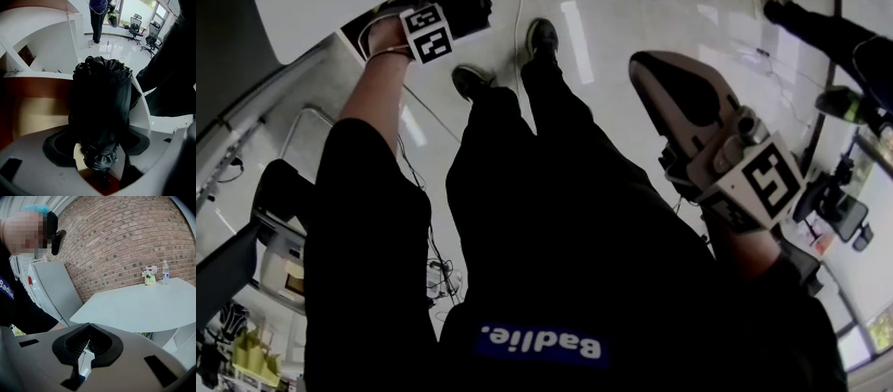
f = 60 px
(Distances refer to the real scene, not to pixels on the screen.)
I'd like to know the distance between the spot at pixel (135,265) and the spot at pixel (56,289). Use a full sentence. The real-world distance between the spot at pixel (135,265) and the spot at pixel (56,289) is approximately 100.4 cm.
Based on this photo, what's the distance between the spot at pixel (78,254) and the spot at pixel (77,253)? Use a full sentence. The spot at pixel (78,254) and the spot at pixel (77,253) sit about 2.7 cm from each other.
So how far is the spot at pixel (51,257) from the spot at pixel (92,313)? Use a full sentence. Measured in 3D, the distance from the spot at pixel (51,257) to the spot at pixel (92,313) is 141.1 cm.
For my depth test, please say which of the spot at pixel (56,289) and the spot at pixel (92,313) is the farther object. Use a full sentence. Looking at the spot at pixel (56,289) and the spot at pixel (92,313), the one further back is the spot at pixel (56,289).
